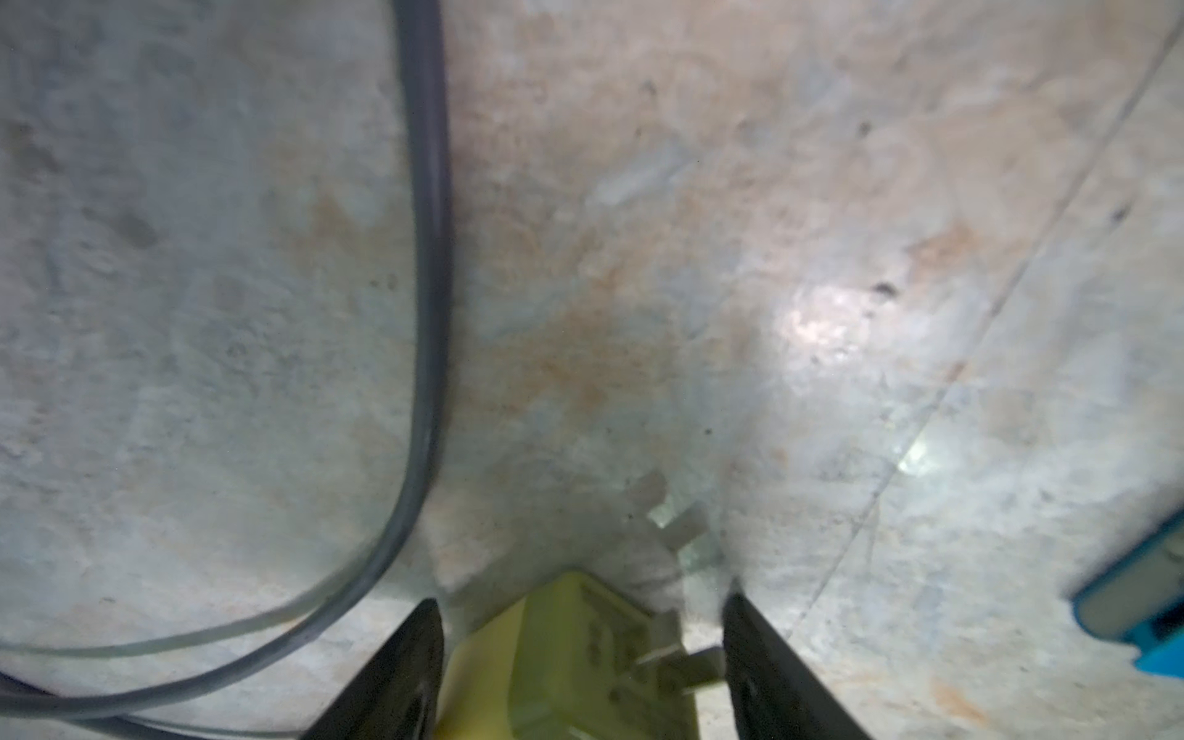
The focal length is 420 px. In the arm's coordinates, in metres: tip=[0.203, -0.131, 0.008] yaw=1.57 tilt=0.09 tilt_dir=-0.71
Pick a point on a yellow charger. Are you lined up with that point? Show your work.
Yellow charger: pixel (577, 660)
Going straight down, the gripper lands at: (584, 607)
Offset right in the picture ≈ 0.000 m
Offset up in the picture ≈ 0.014 m (as if seen from straight overhead; perspective puts the point's pixel below the landing spot)
Picture right, in the arm's axes = (cos(yaw), sin(yaw)) = (cos(1.57), sin(1.57)) = (0.001, 1.000)
Picture up, in the arm's axes = (-sin(yaw), cos(yaw)) = (-1.000, 0.001)
Move = offset right × picture right + offset up × picture up = 0.000 × (0.001, 1.000) + 0.014 × (-1.000, 0.001) = (-0.014, 0.000) m
New position = tip + move = (0.203, -0.131) + (-0.014, 0.000) = (0.189, -0.131) m
Length of the move = √((-0.014)² + 0.000²) = 0.014 m
Lined up (within 0.02 m)? 0.014 < 0.02, so yes
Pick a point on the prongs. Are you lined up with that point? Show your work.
Prongs: pixel (686, 671)
Going straight down, the gripper lands at: (584, 607)
Offset right in the picture ≈ 0.022 m
Offset up in the picture ≈ -0.005 m
Picture right, in the arm's axes = (cos(yaw), sin(yaw)) = (cos(1.57), sin(1.57)) = (0.001, 1.000)
Picture up, in the arm's axes = (-sin(yaw), cos(yaw)) = (-1.000, 0.001)
Move = offset right × picture right + offset up × picture up = 0.022 × (0.001, 1.000) + (-0.005) × (-1.000, 0.001) = (0.005, 0.022) m
New position = tip + move = (0.203, -0.131) + (0.005, 0.022) = (0.208, -0.109) m
Length of the move = √(0.005² + 0.022²) = 0.023 m
Lined up (within 0.02 m)? 0.023 ≥ 0.02, so no
